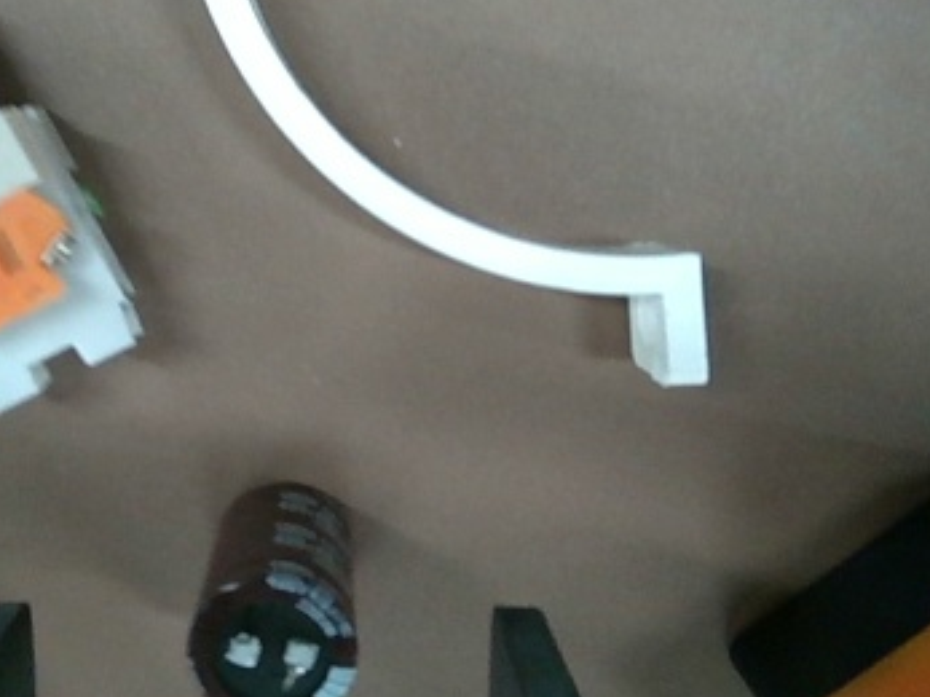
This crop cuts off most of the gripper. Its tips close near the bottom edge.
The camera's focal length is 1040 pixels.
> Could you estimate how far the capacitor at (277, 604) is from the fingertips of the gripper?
0.016 m
